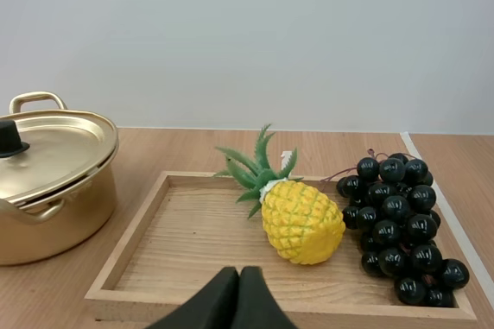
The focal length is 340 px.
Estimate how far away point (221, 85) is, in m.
0.446
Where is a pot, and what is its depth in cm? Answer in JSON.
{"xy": [58, 198], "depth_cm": 24.9}
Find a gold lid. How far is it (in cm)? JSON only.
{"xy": [70, 143], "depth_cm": 30.3}
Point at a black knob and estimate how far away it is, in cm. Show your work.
Position in the image: (12, 146)
Edges: (14, 121), (14, 155)
Span in pixels = 155 - 121 = 34 px
True span: about 2.8 cm
Depth = focal length * true span / span in pixels = 340 * 2.8 / 34 = 28.0 cm
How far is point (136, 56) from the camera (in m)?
0.429
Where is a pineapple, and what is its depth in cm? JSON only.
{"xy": [304, 225], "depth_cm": 23.4}
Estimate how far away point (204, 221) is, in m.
0.312
